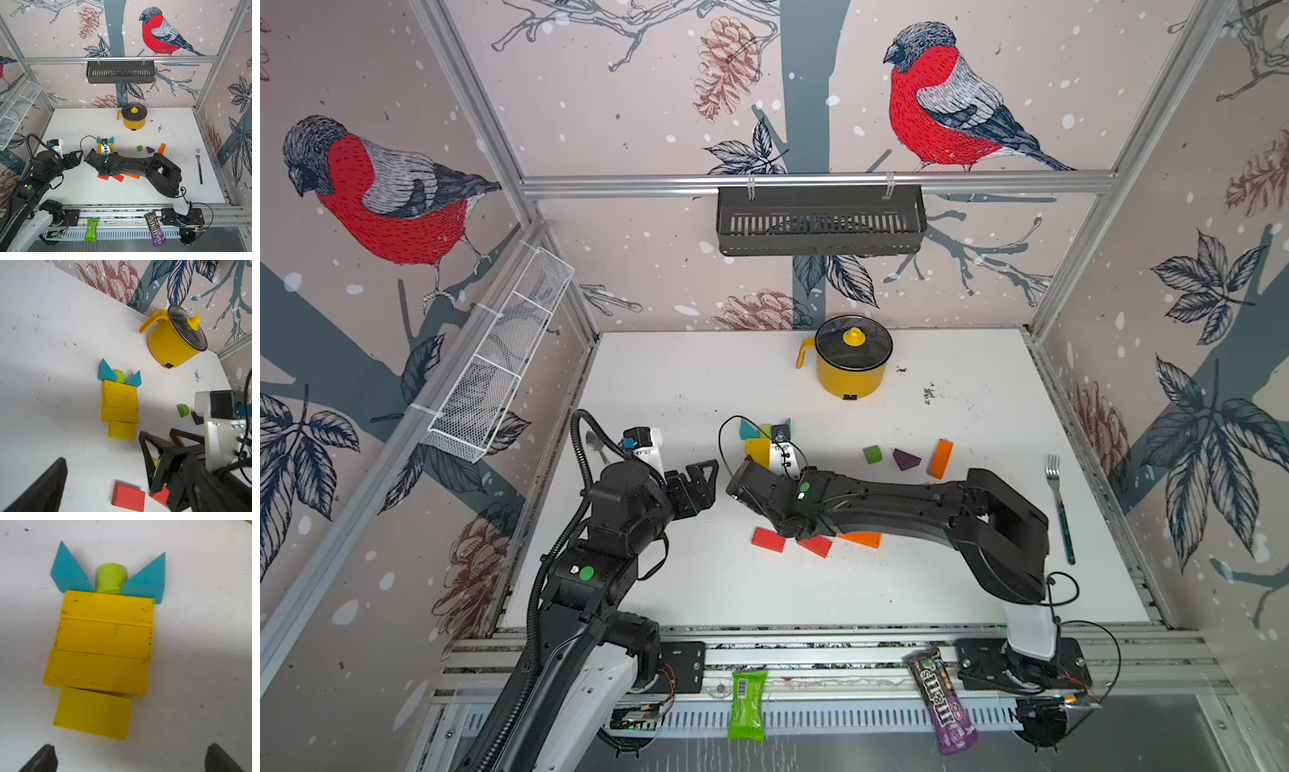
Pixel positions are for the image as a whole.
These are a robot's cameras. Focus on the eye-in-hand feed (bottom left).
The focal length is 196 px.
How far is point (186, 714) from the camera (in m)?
0.175
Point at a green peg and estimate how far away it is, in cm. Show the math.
Position in the image: (110, 577)
Opposite edges: (111, 593), (112, 563)
Apparent size = √((112 - 111)² + (593 - 563)²) = 30 px
Real size ≈ 3.2 cm
Distance from the camera = focal length · real size / apparent size = 196 · 3.2 / 30 = 20.9 cm
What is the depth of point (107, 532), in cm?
24.2
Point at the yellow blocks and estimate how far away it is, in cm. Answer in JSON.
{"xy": [104, 639], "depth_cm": 18.1}
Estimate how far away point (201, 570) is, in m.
0.224
